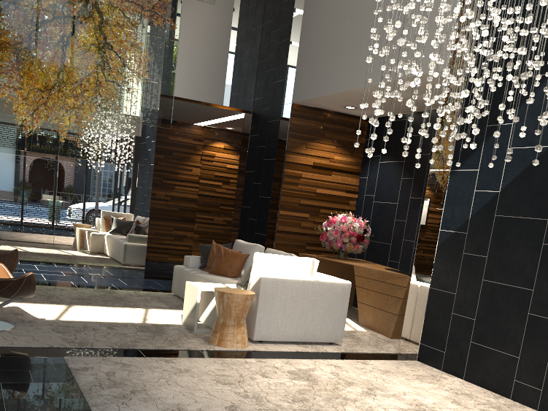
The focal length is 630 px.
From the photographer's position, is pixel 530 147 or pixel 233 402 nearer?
pixel 233 402

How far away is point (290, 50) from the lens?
9.56m

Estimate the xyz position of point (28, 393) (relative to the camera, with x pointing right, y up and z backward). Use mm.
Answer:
(-1530, -1150, -3712)

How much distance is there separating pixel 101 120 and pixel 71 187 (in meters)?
1.31

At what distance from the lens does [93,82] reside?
856cm

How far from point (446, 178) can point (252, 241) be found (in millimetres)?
4345

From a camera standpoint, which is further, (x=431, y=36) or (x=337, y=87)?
(x=337, y=87)

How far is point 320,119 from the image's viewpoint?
31.3 feet

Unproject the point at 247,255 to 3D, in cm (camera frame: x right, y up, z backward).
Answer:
(-33, -61, -780)

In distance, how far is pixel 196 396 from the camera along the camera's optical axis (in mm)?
4077

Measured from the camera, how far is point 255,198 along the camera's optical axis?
1008 cm

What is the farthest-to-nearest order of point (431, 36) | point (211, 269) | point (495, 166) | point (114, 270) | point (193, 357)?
point (114, 270) → point (211, 269) → point (431, 36) → point (495, 166) → point (193, 357)

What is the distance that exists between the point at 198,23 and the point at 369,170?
3.38 meters

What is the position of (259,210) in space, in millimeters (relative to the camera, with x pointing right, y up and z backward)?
(-228, -90, -9903)

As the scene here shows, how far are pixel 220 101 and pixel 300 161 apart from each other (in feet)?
5.94

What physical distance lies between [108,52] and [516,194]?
220 inches

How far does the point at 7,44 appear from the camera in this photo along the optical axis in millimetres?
8104

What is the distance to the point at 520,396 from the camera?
4.98 meters

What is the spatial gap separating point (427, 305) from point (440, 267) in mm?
391

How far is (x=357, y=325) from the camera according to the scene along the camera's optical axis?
7.87 m

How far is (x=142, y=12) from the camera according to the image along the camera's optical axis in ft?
28.9

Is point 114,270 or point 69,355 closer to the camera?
point 69,355

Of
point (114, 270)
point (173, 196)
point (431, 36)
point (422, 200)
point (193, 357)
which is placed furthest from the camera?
point (173, 196)
